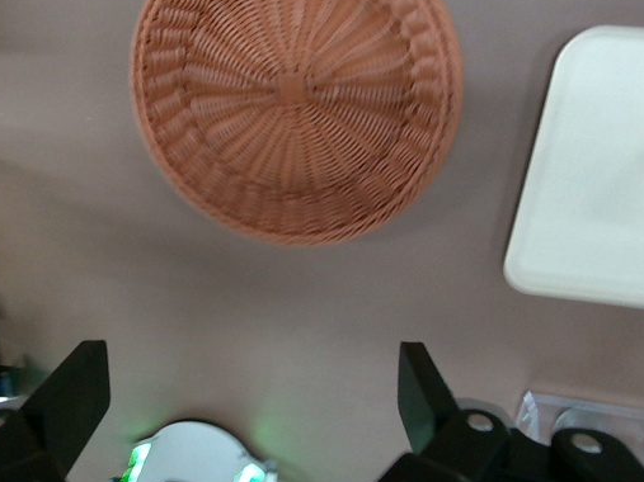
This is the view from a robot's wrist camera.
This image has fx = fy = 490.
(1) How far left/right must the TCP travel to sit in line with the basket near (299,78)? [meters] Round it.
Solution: Maybe 0.02 m to the right.
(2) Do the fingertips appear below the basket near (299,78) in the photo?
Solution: Yes.
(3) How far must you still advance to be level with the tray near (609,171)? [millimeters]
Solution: Still 308 mm.
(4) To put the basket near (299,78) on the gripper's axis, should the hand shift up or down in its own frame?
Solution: Shift up.
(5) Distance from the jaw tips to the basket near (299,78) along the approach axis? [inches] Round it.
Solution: 13 in ahead.
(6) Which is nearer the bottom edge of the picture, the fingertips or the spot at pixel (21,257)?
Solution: The fingertips are closer to the bottom edge than the spot at pixel (21,257).
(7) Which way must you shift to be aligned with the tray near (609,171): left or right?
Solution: Right for the tray near (609,171).
